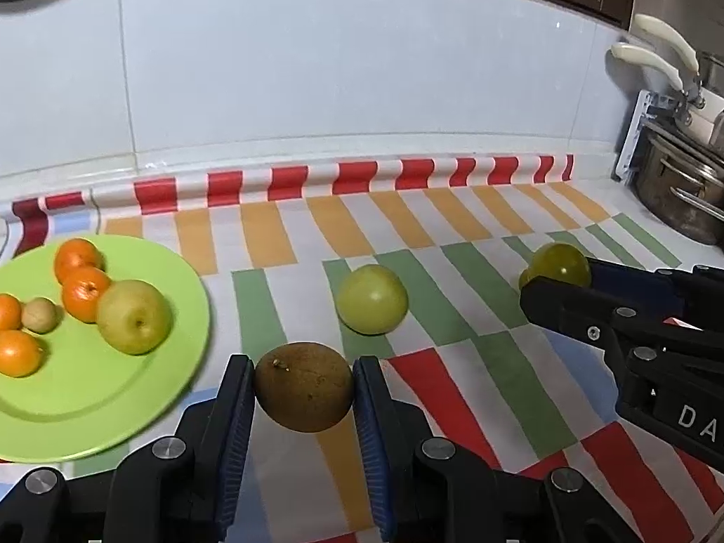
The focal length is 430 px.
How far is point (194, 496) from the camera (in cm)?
7.0
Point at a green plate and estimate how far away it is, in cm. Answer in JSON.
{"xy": [90, 397], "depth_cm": 24.3}
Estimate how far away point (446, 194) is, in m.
0.49
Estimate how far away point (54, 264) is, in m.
0.31
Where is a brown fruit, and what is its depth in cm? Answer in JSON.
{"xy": [305, 388], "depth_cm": 10.8}
